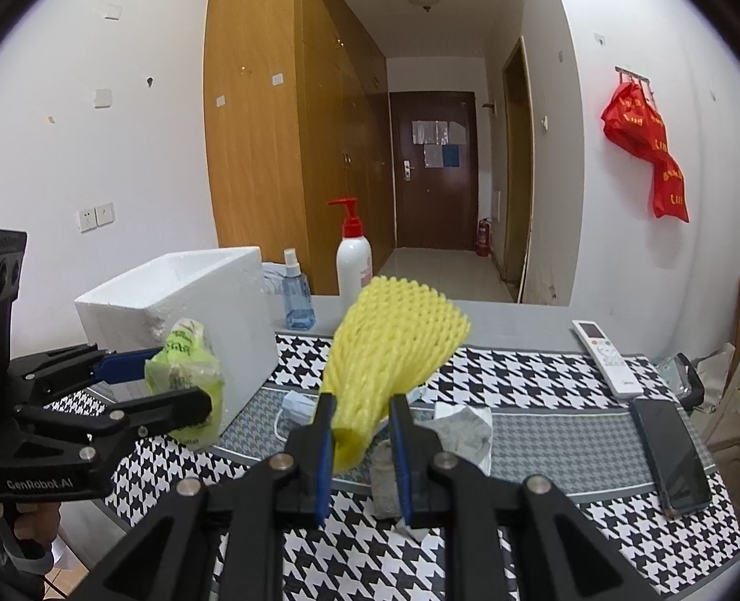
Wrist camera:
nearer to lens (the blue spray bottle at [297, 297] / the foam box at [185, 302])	the foam box
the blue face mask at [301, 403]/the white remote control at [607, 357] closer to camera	the blue face mask
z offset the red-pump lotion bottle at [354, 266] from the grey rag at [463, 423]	15.4 cm
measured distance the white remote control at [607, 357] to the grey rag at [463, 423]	25.6 cm
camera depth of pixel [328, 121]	161.9 cm
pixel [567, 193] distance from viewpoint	118.0 cm
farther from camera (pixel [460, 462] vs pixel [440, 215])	pixel [440, 215]
